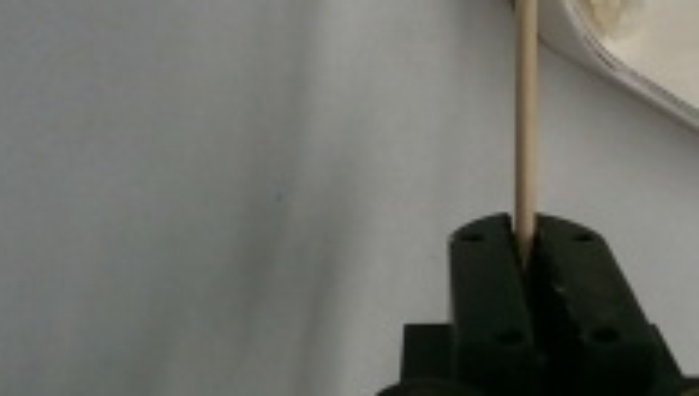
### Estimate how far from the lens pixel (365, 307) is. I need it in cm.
Approximately 13.1 cm

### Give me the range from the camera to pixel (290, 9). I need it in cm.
Approximately 12.2 cm

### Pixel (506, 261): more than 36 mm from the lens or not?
Yes

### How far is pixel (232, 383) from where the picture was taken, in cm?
Approximately 11.9 cm

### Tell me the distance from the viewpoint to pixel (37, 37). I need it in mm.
Approximately 103 mm

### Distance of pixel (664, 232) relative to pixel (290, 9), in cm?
Approximately 10.7 cm

